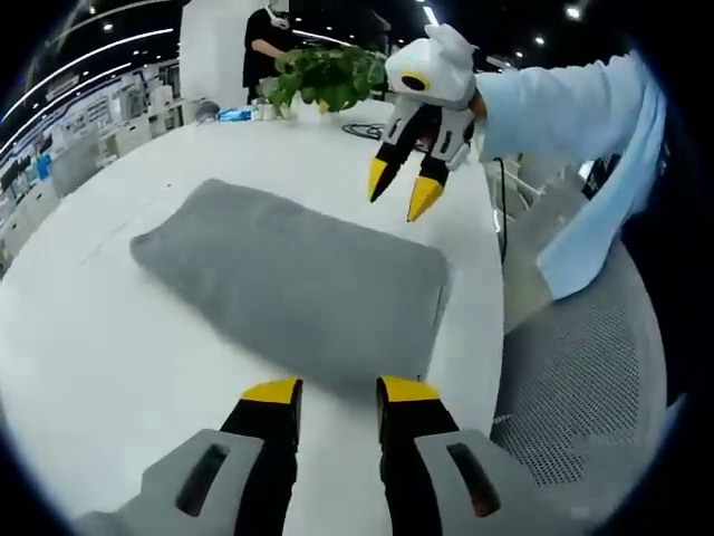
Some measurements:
Q: Checking: how far is the grey towel at pixel (296, 285) from my camera right now? Tell me briefly.
A: Around 229 millimeters.
Q: Using depth, how far is pixel (251, 334) from the grey towel at pixel (296, 285)? Answer in a sentence.
A: That's roughly 67 millimeters.
Q: What depth would a depth sensor at the camera report for pixel (231, 389)? Tell me briefly.
A: Depth: 153 millimeters.
Q: Is pixel (337, 181) less than 180 millimeters out from the lens? Answer yes or no.
A: No
Q: What distance separates pixel (333, 250) from the camera? Tell me briefly.
A: 268 millimeters from the camera.
Q: How far away from the viewer does pixel (281, 233) sit? Tell me briefly.
A: About 277 millimeters.
